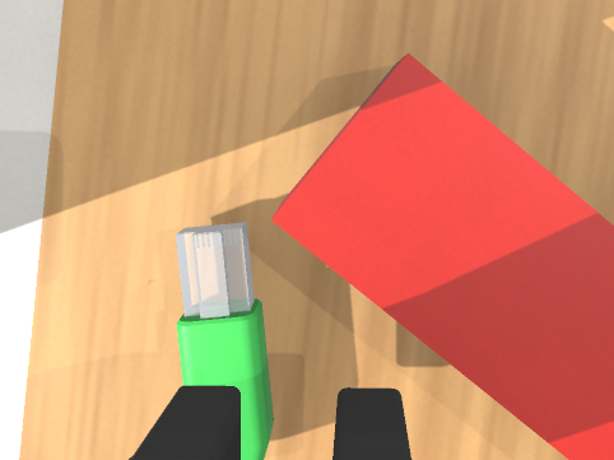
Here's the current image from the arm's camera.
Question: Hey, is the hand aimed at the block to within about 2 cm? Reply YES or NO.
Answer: NO

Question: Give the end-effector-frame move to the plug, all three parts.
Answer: Looks like 1.2 cm left, 1.5 cm up and 1.3 cm forward.

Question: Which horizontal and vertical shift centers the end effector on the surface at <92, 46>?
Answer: Correction is 3.9 cm left and 6.4 cm up.

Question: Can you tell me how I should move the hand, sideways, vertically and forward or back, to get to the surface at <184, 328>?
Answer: 1.9 cm left, 1.5 cm up and 1.3 cm forward in the gripper frame.

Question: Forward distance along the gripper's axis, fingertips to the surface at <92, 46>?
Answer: 2.4 cm in the pointing direction.

